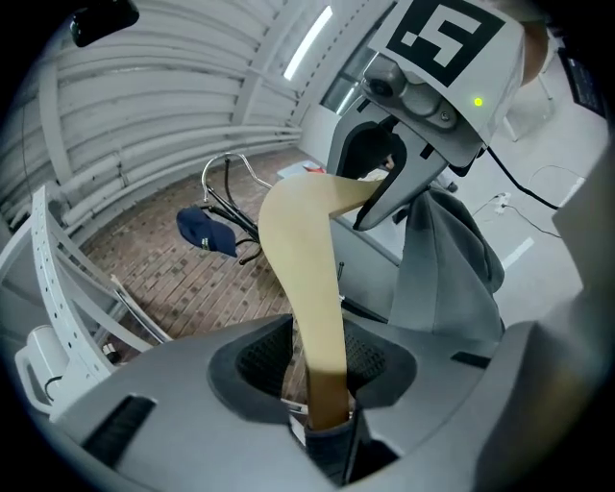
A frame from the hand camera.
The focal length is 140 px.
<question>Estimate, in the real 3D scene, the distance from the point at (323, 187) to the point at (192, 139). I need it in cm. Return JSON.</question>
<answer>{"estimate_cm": 147.6}</answer>
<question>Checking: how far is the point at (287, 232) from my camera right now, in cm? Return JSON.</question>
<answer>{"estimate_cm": 9.3}</answer>
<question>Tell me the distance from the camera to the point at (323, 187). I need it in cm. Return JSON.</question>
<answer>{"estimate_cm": 10.0}</answer>
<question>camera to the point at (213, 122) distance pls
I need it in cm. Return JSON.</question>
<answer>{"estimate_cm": 120.6}</answer>
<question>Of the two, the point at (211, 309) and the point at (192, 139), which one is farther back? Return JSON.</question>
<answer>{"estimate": "point at (192, 139)"}</answer>
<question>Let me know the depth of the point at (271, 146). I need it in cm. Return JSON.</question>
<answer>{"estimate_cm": 214.1}</answer>
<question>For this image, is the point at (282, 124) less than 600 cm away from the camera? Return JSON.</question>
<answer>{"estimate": true}</answer>
